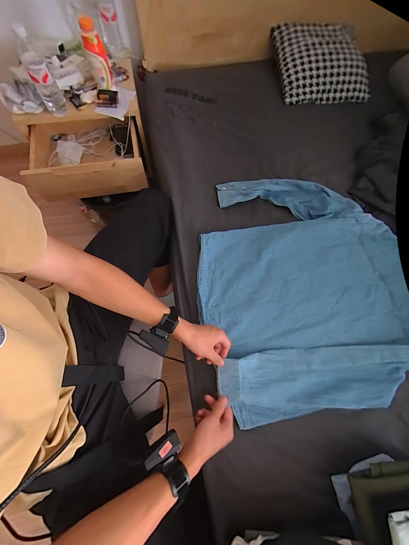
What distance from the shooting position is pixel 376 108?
3.014ft

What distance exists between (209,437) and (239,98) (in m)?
1.203

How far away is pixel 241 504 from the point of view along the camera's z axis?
1.546ft

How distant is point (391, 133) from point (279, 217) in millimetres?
547

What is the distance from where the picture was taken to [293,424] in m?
0.521

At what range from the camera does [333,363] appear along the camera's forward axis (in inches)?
22.54

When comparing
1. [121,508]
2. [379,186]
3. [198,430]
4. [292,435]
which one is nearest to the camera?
[121,508]

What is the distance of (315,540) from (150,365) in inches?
17.74

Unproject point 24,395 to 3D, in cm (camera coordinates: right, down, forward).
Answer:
(-20.9, 14.3, 25.3)

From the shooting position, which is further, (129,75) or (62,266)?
(129,75)

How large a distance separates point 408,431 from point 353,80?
1226 millimetres

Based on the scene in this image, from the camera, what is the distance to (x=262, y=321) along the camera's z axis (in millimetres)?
610

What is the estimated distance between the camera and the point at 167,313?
467mm

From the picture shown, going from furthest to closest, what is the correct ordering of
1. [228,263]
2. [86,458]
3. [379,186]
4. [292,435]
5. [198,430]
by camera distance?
[379,186] > [228,263] > [292,435] > [198,430] > [86,458]

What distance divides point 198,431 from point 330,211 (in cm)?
71.1

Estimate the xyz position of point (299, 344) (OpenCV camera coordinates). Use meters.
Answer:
(0.259, 0.196, 0.595)

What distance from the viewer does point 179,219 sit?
69.6 centimetres

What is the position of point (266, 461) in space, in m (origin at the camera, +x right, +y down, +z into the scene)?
(0.141, 0.431, 0.494)

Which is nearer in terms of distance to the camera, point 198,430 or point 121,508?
point 121,508

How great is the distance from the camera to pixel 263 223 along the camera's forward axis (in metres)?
0.726

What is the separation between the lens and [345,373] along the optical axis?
563mm

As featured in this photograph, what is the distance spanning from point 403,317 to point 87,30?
4.419ft

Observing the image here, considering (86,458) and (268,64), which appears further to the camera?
(268,64)
